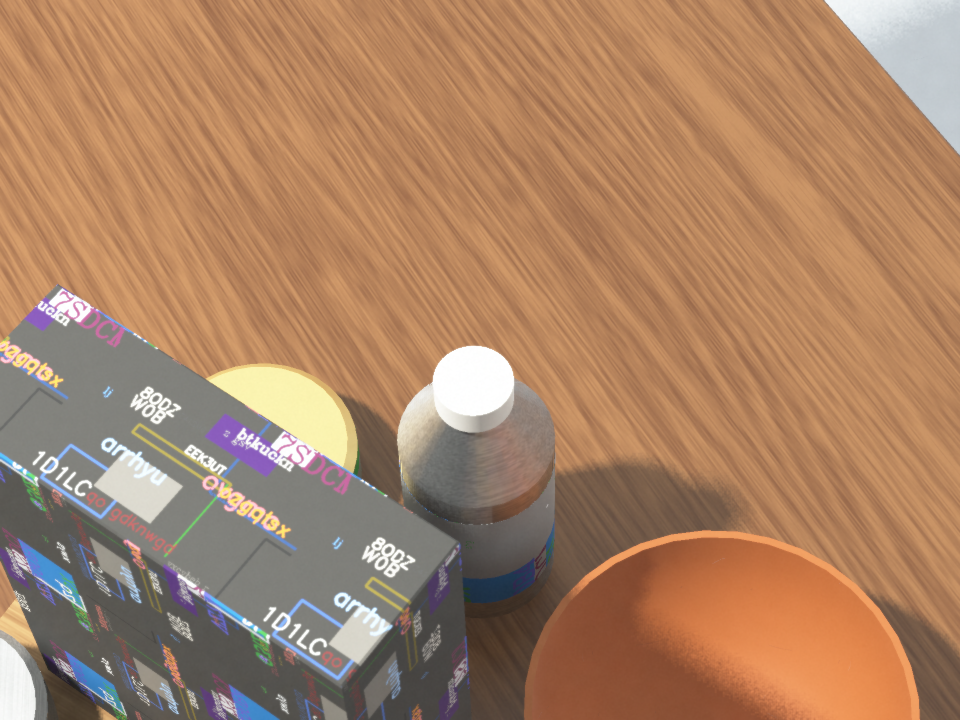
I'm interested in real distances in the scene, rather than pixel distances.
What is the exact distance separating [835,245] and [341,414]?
0.246 m

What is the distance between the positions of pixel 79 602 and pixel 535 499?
18.0cm

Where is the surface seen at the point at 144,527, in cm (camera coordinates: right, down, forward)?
(-10.9, 5.5, 77.5)

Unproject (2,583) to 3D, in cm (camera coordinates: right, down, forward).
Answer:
(-20.2, 9.4, 100.6)

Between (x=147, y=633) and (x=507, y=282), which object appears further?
(x=507, y=282)

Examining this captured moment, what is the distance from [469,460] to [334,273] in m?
0.210

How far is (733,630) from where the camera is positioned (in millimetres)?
968

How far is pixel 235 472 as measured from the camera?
0.785 m

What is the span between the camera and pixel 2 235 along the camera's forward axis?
3.603ft

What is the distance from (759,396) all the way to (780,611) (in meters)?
0.121

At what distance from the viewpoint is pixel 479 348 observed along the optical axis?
0.893m

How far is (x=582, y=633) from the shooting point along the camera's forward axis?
0.946 meters

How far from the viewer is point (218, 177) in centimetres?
111.3

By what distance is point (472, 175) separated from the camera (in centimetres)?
111.0

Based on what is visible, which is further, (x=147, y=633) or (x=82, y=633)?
(x=82, y=633)

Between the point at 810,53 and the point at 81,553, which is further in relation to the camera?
the point at 810,53

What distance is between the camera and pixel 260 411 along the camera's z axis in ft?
3.302
